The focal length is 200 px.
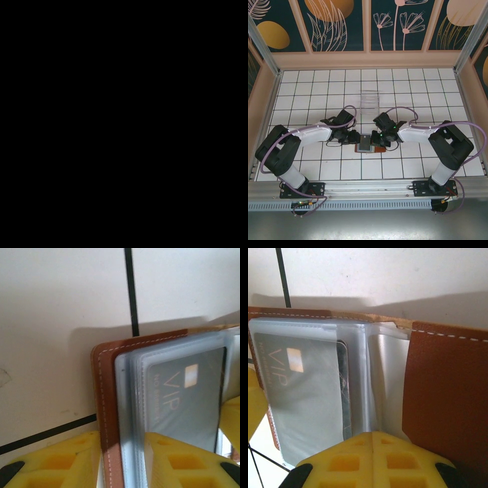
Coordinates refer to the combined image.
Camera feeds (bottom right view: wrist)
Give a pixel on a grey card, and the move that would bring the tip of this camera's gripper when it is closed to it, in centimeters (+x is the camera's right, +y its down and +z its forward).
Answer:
(303,398), offset (-3.3, -2.1, 0.2)

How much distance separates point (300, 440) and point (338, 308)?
0.241 ft

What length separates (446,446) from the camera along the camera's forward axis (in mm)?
66

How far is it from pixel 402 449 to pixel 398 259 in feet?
0.222

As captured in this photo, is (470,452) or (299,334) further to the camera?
(299,334)

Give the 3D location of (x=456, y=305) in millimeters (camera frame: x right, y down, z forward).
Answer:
(29, -20, 64)

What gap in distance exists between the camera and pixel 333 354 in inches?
3.03

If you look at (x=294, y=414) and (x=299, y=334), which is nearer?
(x=299, y=334)

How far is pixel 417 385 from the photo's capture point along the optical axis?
0.214 ft

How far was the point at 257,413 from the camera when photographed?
104 millimetres

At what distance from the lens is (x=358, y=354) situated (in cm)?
7.5

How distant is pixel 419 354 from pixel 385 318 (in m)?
0.019

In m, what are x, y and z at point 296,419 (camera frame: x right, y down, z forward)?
(-0.038, 0.027, 0.104)

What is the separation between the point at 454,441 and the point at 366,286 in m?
0.065

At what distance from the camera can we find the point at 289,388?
98 millimetres

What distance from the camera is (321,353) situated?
8.0cm

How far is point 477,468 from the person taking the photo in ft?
0.202

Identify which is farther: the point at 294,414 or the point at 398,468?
the point at 294,414
